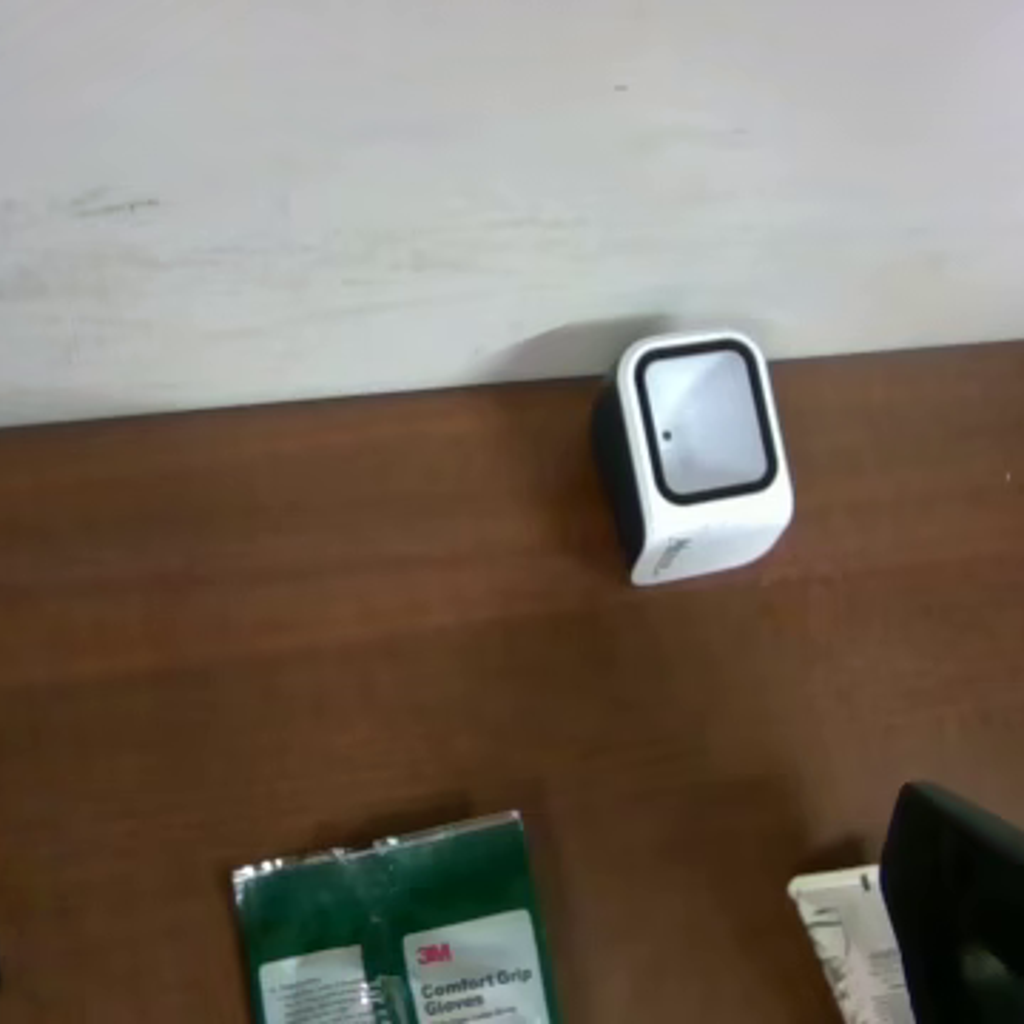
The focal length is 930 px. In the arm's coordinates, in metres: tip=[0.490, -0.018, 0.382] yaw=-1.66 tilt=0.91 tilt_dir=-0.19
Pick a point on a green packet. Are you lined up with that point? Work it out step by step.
Green packet: pixel (391, 928)
Spot straight below the gripper: (336, 931)
Gap right in the picture ≈ 0.025 m
Gap up in the picture ≈ 0.001 m
Picture right, in the arm's axes = (cos(yaw), sin(yaw)) = (cos(-1.66), sin(-1.66)) = (-0.089, -0.996)
Picture up, in the arm's axes = (-sin(yaw), cos(yaw)) = (0.996, -0.089)
Move = gap right × picture right + gap up × picture up = 0.025 × (-0.089, -0.996) + 0.001 × (0.996, -0.089) = (-0.001, -0.025) m
Target = tip + move = (0.490, -0.018) + (-0.001, -0.025) = (0.489, -0.043) m
Distance to move = √((-0.001)² + (-0.025)²) = 0.025 m
Lined up (within 0.02 m)? 0.025 ≥ 0.02, so no
